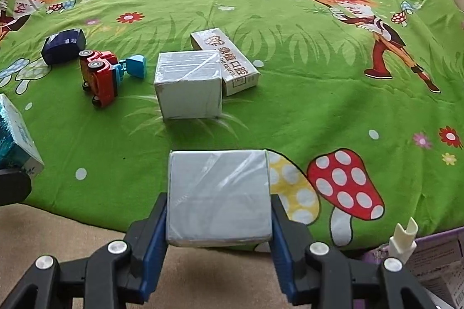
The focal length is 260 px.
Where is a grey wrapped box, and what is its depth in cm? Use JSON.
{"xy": [219, 196], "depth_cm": 10.3}
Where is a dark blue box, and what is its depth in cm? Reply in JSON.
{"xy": [63, 44], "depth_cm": 22.8}
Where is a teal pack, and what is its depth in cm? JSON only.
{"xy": [4, 135], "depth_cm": 9.7}
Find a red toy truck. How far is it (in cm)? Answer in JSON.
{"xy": [102, 76], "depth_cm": 18.1}
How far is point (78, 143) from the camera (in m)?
0.179
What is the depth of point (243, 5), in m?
0.311
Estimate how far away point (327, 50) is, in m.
0.252
